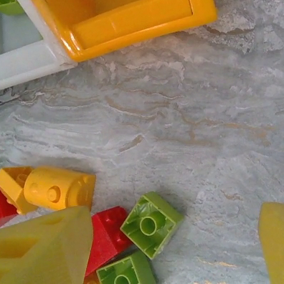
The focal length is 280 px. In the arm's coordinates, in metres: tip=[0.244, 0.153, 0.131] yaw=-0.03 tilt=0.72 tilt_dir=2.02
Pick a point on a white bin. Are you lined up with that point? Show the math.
White bin: pixel (6, 65)
Spot straight below the gripper: (235, 189)
Gap right in the image ≈ -0.180 m
Gap up in the image ≈ 0.104 m
Image right, in the arm's axes = (cos(yaw), sin(yaw)) = (cos(-0.03), sin(-0.03)) = (1.000, -0.030)
Image up, in the arm's axes = (-sin(yaw), cos(yaw)) = (0.030, 1.000)
Move = gap right × image right + gap up × image up = -0.180 × (1.000, -0.030) + 0.104 × (0.030, 1.000) = (-0.177, 0.109) m
New position = tip + move = (0.244, 0.153) + (-0.177, 0.109) = (0.067, 0.262) m
Distance to move = √((-0.177)² + 0.109²) = 0.208 m
Lined up (within 0.02 m)? 0.208 ≥ 0.02, so no
